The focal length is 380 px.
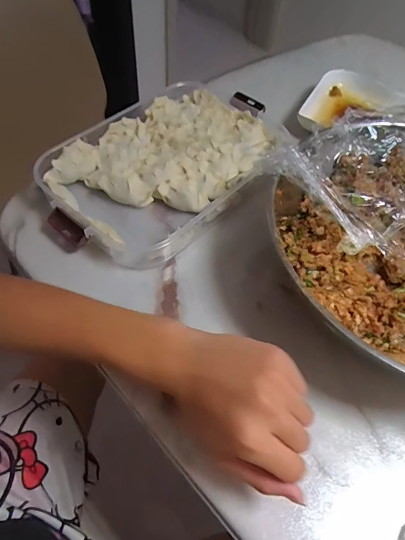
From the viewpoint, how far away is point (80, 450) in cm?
59.0

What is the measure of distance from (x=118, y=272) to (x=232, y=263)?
0.509 ft

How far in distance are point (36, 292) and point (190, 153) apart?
285 millimetres

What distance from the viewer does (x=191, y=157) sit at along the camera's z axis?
503 millimetres

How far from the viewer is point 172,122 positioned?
1.761 ft

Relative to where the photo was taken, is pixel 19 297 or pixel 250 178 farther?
pixel 250 178

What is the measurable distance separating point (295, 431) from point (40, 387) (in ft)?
1.56

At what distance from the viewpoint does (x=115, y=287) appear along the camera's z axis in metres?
0.42

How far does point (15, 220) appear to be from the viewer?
444 mm

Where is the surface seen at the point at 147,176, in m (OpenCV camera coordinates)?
(-0.070, -0.120, 0.482)

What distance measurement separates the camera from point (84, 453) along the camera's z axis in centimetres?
60.7

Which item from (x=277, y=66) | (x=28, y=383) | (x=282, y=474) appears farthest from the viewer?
(x=277, y=66)

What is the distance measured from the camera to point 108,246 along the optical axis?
417 millimetres

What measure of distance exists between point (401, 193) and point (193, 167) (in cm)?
25.5

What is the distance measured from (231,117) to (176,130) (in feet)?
0.32

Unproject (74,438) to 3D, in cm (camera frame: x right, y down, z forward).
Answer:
(-20.1, 26.5, 59.2)

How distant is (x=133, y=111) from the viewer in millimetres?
548

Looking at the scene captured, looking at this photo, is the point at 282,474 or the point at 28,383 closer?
the point at 282,474

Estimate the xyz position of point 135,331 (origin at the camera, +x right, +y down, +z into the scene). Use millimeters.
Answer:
(-54, 50, 306)

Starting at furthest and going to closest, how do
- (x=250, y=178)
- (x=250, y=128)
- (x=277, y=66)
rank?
1. (x=277, y=66)
2. (x=250, y=128)
3. (x=250, y=178)

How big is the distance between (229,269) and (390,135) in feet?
0.86

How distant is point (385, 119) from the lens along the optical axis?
0.47 metres

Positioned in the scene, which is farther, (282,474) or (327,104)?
(327,104)
